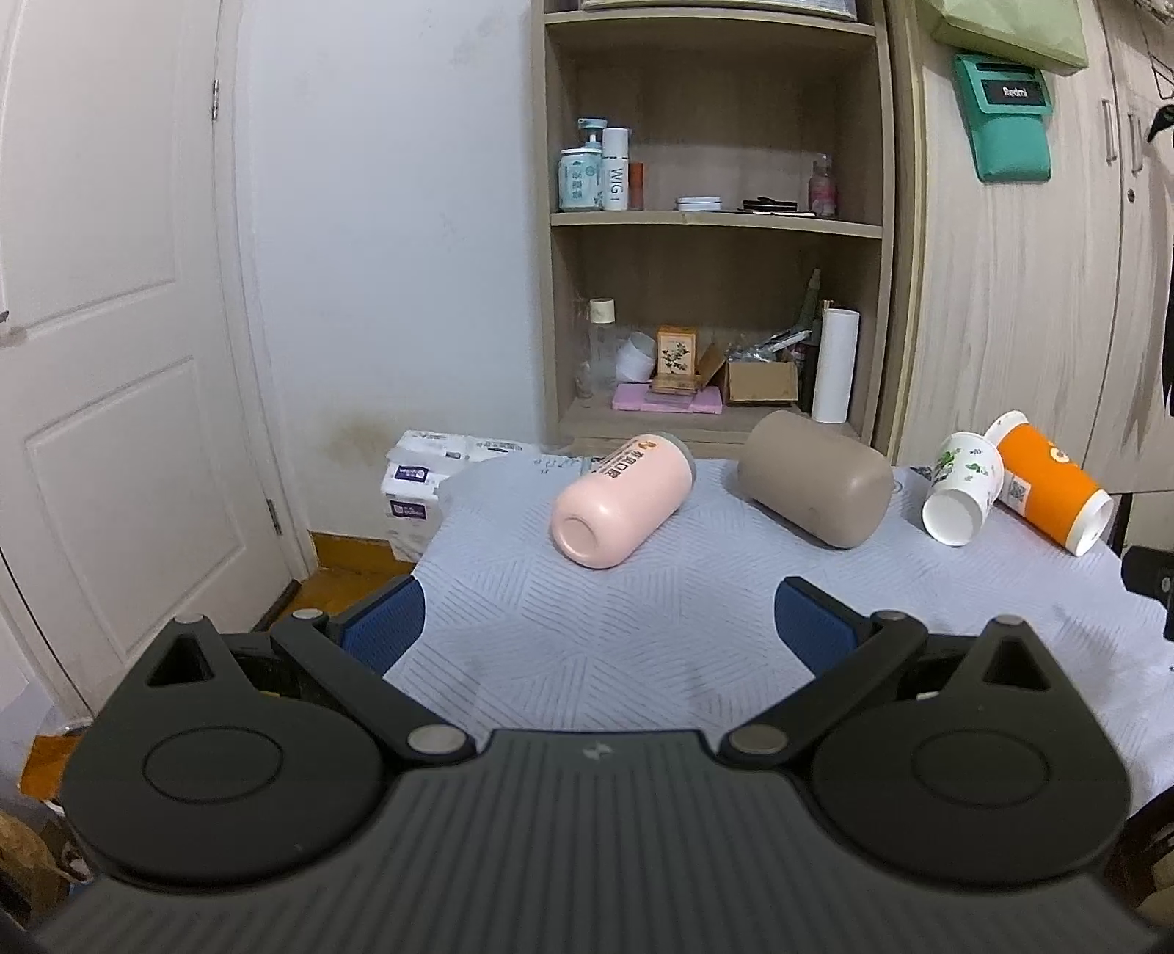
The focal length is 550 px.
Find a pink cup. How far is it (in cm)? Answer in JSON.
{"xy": [613, 508], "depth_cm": 33.7}
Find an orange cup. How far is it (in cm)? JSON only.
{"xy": [1049, 492], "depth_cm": 34.1}
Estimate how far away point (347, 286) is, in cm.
113.1
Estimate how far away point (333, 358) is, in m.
1.208
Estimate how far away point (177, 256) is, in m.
0.887
